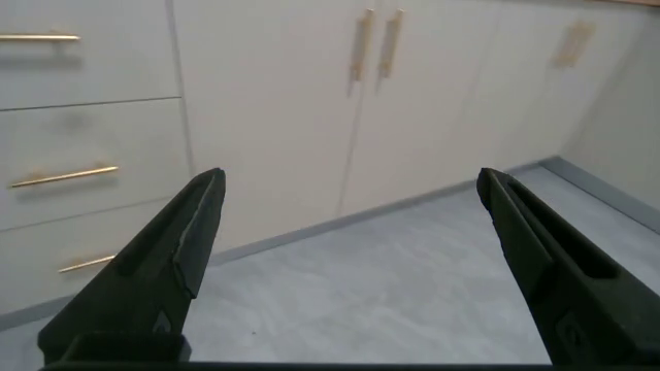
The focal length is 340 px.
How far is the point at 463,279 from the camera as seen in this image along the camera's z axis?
3.548 feet

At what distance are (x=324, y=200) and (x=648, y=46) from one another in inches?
57.45

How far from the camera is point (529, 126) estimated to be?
140.0 cm

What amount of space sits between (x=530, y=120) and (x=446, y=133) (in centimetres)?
51.6

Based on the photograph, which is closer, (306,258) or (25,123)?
(25,123)

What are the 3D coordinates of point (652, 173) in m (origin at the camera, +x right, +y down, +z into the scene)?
(1.397, -0.052, 1.430)

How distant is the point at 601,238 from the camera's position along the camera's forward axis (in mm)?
1392

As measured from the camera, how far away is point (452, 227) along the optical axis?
1.250 m

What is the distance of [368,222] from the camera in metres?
1.198

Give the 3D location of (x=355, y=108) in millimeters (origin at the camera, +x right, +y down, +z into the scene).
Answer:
(68, -197, 860)

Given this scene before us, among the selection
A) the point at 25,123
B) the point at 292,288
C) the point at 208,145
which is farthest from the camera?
the point at 292,288

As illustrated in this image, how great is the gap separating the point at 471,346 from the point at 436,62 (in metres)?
0.783

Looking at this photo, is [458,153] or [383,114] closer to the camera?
[383,114]

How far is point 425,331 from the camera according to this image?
0.931m

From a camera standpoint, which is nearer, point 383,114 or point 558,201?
point 383,114

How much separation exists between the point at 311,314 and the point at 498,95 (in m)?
0.936

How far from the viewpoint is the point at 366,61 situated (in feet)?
2.540

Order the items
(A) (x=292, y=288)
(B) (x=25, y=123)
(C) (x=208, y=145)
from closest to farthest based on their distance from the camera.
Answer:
(B) (x=25, y=123)
(C) (x=208, y=145)
(A) (x=292, y=288)

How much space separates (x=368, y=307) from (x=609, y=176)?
140.9cm

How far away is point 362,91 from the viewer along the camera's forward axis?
2.731 ft

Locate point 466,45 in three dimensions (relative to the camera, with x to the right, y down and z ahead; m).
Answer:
(0.372, -0.378, 0.898)

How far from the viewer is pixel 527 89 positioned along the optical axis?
1.199 metres

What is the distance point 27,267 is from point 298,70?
67.9 cm
